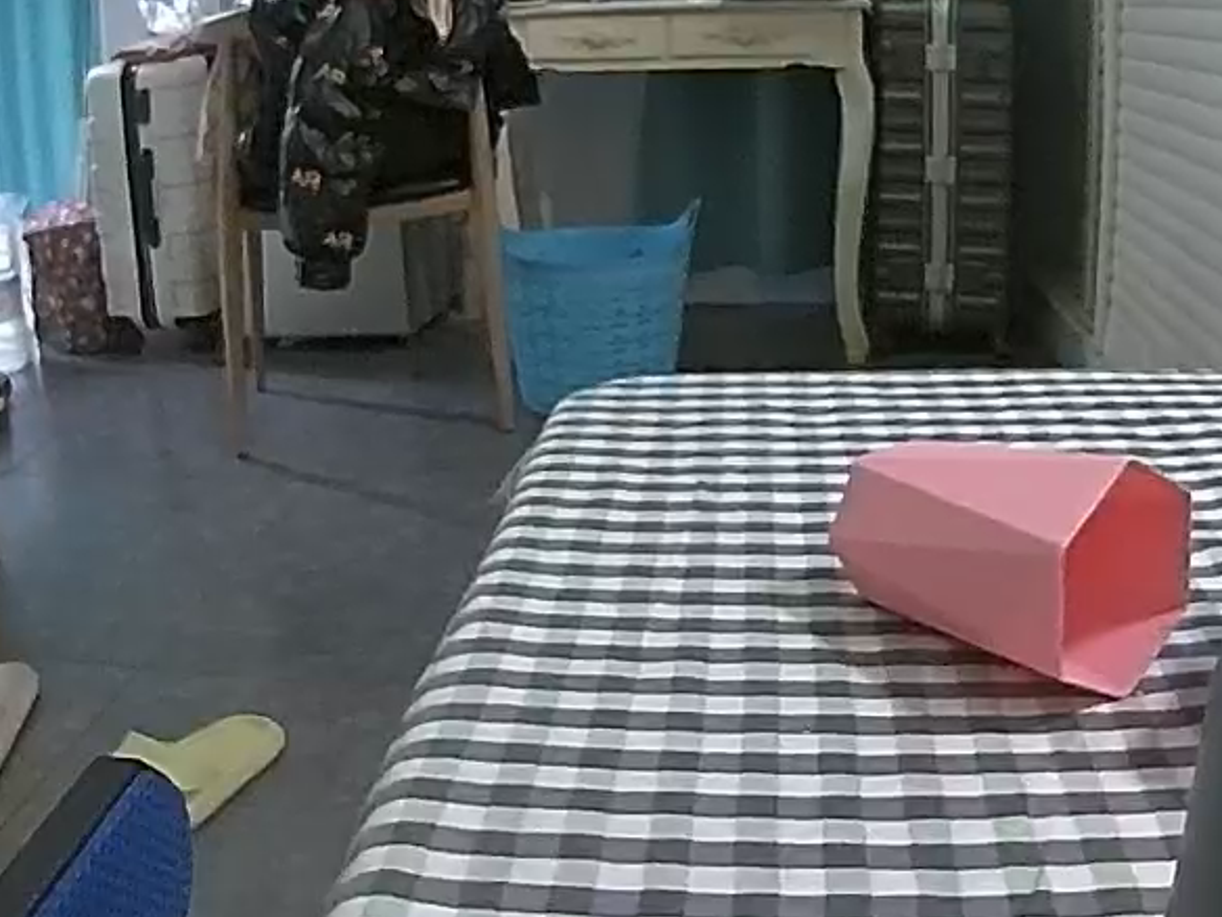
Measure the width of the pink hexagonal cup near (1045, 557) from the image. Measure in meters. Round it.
about 0.06 m
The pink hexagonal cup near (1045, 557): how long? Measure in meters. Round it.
about 0.11 m
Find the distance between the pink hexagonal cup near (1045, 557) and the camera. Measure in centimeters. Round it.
about 32 cm
